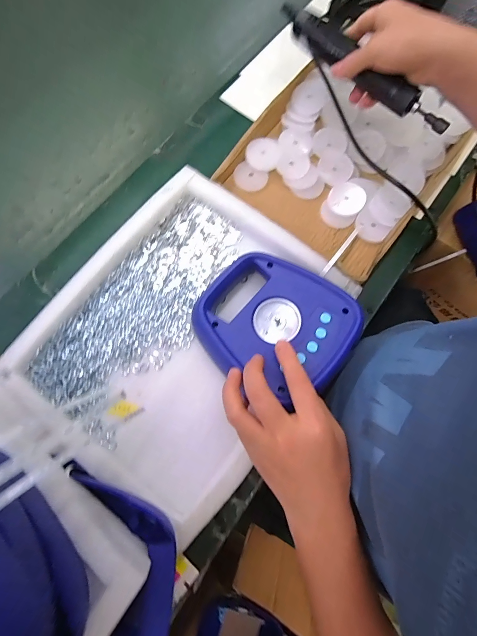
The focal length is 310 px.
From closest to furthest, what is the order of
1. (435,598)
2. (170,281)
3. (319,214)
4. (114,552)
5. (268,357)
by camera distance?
(435,598)
(114,552)
(268,357)
(170,281)
(319,214)

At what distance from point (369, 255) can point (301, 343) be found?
0.19 m

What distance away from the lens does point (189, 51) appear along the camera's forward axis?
70.7 centimetres

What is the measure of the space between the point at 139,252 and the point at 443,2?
1.910 feet

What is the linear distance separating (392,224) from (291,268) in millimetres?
179

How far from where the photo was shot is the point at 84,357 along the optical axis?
372 mm

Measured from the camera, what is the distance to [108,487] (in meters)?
0.30

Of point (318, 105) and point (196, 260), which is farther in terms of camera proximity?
point (318, 105)

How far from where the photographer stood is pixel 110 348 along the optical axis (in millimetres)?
379

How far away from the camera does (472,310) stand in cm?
63.7

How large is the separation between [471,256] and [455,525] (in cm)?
53.5

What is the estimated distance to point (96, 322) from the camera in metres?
0.38

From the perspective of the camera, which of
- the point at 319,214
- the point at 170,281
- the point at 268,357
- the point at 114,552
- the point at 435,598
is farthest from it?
the point at 319,214

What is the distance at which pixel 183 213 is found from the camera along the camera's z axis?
421 millimetres

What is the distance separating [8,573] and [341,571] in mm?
238

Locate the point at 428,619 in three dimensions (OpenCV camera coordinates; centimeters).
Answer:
(10.9, 17.4, 18.4)

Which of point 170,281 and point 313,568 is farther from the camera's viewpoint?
point 170,281

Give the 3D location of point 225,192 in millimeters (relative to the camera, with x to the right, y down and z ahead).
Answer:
(-18, -167, 413)

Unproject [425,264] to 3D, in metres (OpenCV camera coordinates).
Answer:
(0.359, -0.103, 0.605)

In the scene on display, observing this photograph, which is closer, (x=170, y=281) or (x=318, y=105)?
(x=170, y=281)

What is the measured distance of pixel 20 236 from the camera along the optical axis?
17.77 inches

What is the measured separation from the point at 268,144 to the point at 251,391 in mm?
369

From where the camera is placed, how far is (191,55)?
0.71 m
